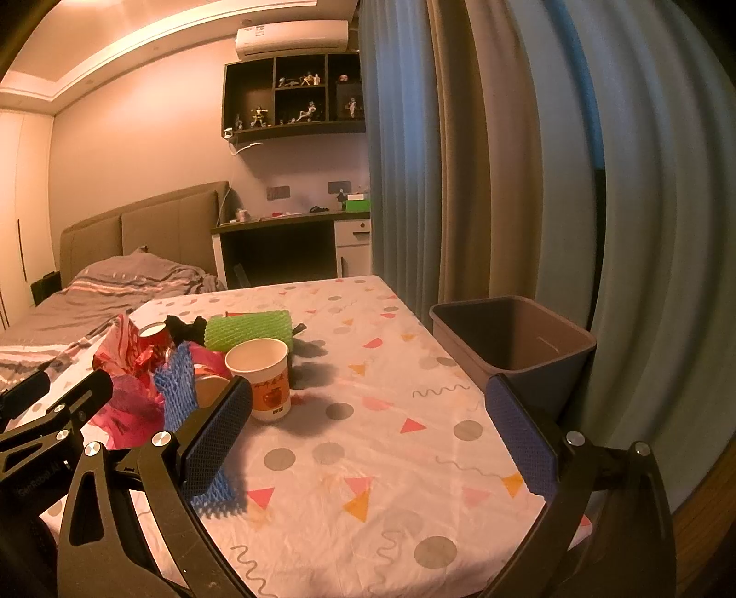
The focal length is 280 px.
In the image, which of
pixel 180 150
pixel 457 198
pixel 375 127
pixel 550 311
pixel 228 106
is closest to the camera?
pixel 550 311

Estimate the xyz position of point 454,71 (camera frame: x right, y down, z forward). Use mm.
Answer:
(202, -531, 473)

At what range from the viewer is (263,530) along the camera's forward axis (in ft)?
0.543

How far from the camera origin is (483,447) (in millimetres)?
245

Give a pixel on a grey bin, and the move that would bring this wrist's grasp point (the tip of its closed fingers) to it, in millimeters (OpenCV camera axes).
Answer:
[520, 341], offset (319, 46, 401)

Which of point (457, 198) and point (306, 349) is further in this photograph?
point (457, 198)

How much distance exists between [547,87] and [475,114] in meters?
0.216

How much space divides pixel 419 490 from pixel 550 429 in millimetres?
191

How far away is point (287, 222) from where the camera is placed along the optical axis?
1.500 metres

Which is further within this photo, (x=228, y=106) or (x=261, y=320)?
(x=228, y=106)

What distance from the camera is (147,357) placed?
0.901 feet

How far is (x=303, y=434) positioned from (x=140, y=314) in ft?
2.277

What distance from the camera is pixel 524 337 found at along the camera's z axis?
0.520 meters

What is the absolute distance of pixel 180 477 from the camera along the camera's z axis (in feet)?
0.177

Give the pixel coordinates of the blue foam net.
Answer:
(177, 391)

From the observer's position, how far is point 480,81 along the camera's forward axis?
46.5 cm

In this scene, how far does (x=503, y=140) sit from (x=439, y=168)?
234 mm

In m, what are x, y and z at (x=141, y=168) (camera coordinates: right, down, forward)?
(-1.790, -1.061, 1.546)

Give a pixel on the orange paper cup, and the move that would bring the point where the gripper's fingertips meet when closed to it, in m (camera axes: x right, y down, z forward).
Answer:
[265, 377], offset (-0.106, 0.042, 0.144)

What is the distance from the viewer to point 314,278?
5.810 ft
